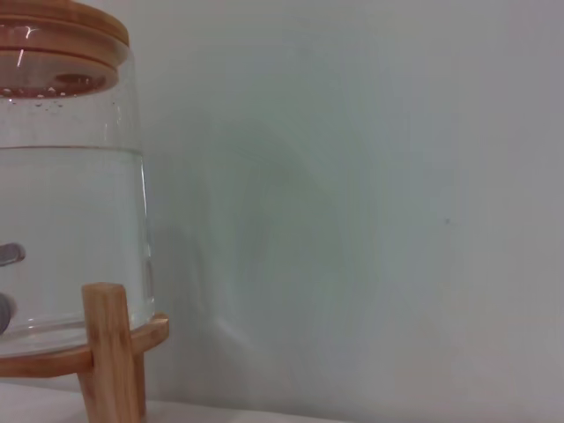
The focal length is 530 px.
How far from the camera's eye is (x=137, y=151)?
1.303 feet

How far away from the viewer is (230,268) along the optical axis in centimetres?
49.6

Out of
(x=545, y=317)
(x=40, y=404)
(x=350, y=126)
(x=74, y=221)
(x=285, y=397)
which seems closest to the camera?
(x=74, y=221)

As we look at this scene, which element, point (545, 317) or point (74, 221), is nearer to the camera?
point (74, 221)

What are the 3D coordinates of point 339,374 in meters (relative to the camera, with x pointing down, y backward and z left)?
(0.137, -0.460, -0.044)

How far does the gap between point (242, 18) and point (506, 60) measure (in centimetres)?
22.2

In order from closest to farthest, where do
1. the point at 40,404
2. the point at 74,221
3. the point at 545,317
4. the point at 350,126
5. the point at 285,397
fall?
the point at 74,221, the point at 545,317, the point at 350,126, the point at 285,397, the point at 40,404

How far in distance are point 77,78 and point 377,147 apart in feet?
0.745

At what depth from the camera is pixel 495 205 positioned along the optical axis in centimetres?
39.7

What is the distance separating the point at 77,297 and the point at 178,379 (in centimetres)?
21.4

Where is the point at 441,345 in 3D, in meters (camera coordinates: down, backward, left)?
(0.103, -0.422, -0.121)

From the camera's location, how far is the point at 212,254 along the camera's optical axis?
0.503 meters

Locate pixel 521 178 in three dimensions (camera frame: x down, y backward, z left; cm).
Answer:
(-2.6, -38.9, -16.8)

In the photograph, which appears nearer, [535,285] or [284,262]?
[535,285]

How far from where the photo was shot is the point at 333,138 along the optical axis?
17.47 inches

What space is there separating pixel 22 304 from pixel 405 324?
0.280 m

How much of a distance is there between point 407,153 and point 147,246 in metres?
0.213

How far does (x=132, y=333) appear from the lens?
354 mm

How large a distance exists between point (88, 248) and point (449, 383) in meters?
0.289

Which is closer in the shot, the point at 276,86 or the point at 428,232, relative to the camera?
the point at 428,232

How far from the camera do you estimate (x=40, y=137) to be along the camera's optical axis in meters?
0.344

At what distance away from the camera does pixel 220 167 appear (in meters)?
0.490

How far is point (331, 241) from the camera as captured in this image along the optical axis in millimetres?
452
